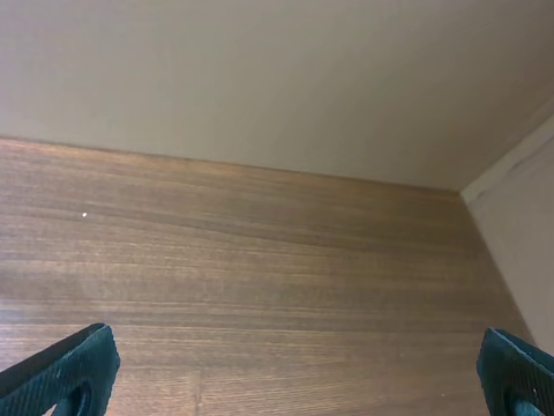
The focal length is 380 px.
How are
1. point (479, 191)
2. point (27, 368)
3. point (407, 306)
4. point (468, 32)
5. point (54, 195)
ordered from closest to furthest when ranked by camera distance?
point (27, 368), point (468, 32), point (54, 195), point (407, 306), point (479, 191)

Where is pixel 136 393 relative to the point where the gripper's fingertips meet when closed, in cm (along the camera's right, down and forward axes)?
(-13.3, 13.6, 25.5)

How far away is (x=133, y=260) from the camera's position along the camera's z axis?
1.391 ft

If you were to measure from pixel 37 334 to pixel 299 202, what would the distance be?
344 millimetres

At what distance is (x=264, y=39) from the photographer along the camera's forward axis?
400 mm

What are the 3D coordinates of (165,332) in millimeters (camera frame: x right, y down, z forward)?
(-113, 127, 389)

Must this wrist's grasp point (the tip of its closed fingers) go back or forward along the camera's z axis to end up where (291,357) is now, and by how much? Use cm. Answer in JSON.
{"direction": "forward", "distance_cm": 31.7}

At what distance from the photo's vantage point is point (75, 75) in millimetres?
413

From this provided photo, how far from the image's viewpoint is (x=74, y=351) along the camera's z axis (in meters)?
0.080

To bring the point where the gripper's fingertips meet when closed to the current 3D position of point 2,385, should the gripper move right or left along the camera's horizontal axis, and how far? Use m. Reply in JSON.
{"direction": "left", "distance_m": 0.051}

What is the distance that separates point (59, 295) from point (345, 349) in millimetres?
312

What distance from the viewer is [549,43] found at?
43.6 cm

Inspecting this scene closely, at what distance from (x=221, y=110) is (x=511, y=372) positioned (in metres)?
0.441

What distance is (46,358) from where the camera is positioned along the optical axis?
0.244 feet

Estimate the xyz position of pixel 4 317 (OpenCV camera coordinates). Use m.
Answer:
(-0.250, 0.100, 0.355)

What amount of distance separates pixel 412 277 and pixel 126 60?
45.8 centimetres

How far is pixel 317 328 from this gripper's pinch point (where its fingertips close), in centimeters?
36.5

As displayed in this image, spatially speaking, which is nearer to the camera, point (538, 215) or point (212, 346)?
point (212, 346)

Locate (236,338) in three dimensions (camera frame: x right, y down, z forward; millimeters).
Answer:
(-43, 140, 406)

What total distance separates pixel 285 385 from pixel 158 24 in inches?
15.34

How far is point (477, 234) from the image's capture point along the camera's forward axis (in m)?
0.638

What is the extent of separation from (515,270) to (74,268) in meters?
0.626

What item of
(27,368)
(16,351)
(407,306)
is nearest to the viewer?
(27,368)

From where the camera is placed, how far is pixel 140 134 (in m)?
0.491

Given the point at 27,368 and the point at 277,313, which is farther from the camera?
the point at 277,313

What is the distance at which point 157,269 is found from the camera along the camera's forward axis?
426mm

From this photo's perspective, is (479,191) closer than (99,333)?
No
